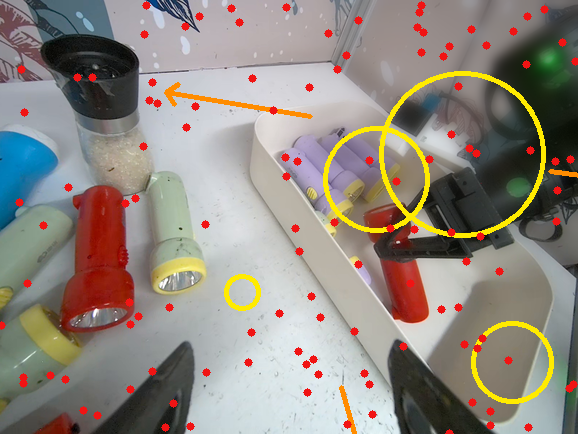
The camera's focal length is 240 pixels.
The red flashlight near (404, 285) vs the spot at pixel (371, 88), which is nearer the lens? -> The red flashlight near (404, 285).
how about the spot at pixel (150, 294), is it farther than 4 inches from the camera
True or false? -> True.
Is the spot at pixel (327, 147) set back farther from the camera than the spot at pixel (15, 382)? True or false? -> True.
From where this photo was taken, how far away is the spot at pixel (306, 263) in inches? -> 11.4 inches.
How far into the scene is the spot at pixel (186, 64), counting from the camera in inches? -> 18.4 inches.
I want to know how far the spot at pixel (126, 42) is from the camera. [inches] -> 15.3 inches.
